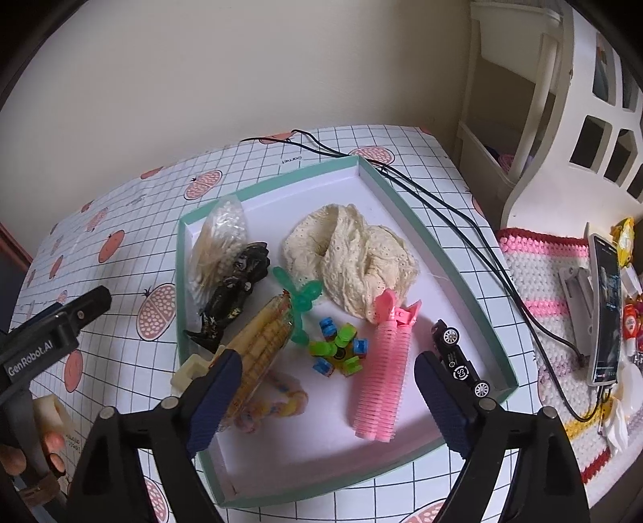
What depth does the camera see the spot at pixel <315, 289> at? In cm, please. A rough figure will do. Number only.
20
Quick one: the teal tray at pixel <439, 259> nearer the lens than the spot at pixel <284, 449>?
no
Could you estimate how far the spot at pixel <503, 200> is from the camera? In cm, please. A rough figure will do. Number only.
29
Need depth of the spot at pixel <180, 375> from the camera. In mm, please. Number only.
133
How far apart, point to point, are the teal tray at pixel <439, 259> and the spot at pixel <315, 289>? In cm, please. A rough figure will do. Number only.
11
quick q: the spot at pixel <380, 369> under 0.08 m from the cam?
no
